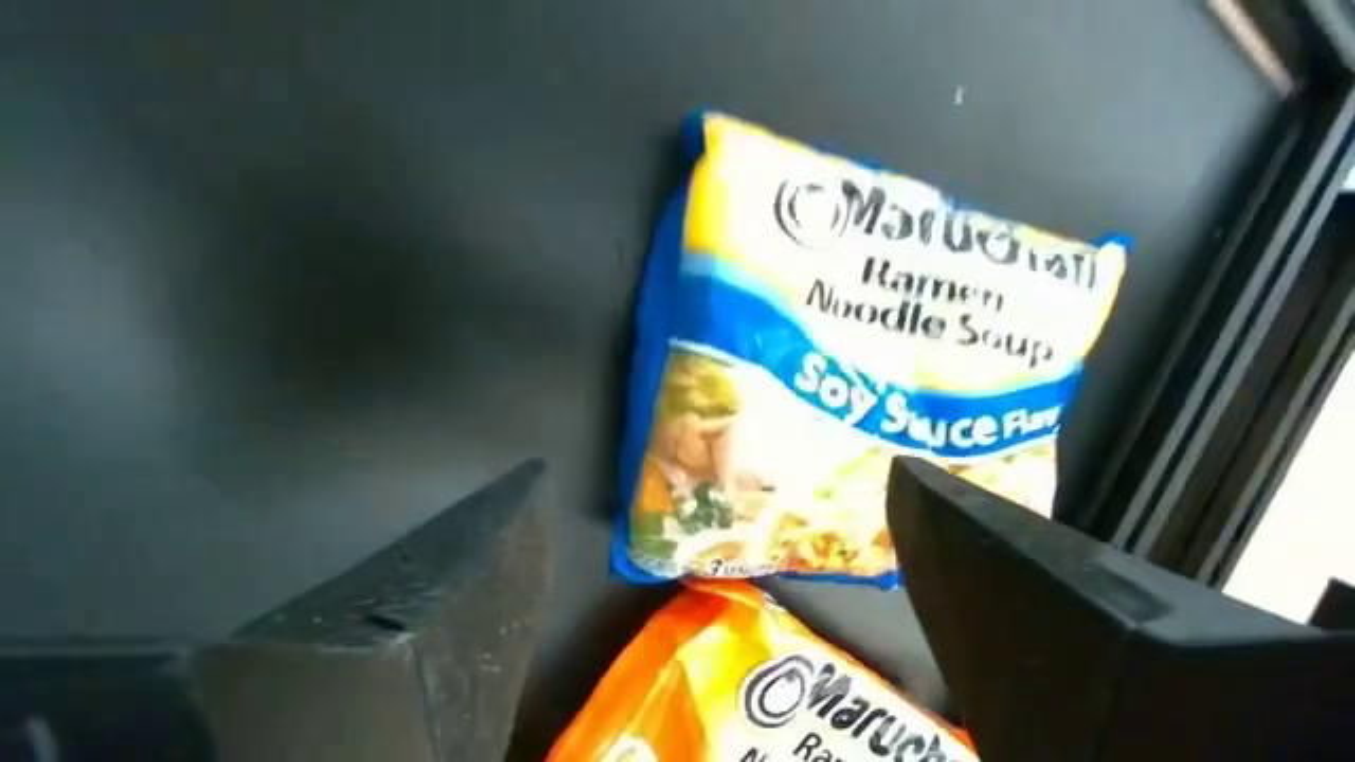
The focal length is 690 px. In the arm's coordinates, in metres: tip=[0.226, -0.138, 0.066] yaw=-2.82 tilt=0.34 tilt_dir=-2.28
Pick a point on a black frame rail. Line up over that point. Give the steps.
Black frame rail: pixel (1252, 318)
Going straight down, the gripper lands at: (652, 417)
Gap right in the image: about 0.225 m
Gap up in the image: about 0.015 m
Image right, in the arm's axes = (cos(yaw), sin(yaw)) = (cos(-2.82), sin(-2.82)) = (-0.949, -0.316)
Image up, in the arm's axes = (-sin(yaw), cos(yaw)) = (0.316, -0.949)
Move = gap right * image right + gap up * image up = 0.225 * (-0.949, -0.316) + 0.015 * (0.316, -0.949) = (-0.209, -0.085) m
Goal = tip + move = (0.226, -0.138) + (-0.209, -0.085) = (0.017, -0.223) m
Length of the move = sqrt((-0.209)^2 + (-0.085)^2) = 0.226 m
Lined up before moving (within 0.02 m)? 0.226 >= 0.02, so no
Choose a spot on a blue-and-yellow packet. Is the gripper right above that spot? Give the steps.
Blue-and-yellow packet: pixel (860, 371)
Going straight down, the gripper lands at: (652, 417)
Gap right in the image: about 0.047 m
Gap up in the image: about 0.011 m
Image right, in the arm's axes = (cos(yaw), sin(yaw)) = (cos(-2.82), sin(-2.82)) = (-0.949, -0.316)
Image up, in the arm's axes = (-sin(yaw), cos(yaw)) = (0.316, -0.949)
Move = gap right * image right + gap up * image up = 0.047 * (-0.949, -0.316) + 0.011 * (0.316, -0.949) = (-0.041, -0.025) m
Goal = tip + move = (0.226, -0.138) + (-0.041, -0.025) = (0.185, -0.163) m
Length of the move = sqrt((-0.041)^2 + (-0.025)^2) = 0.048 m
Lined up (within 0.02 m)? 0.048 >= 0.02, so no
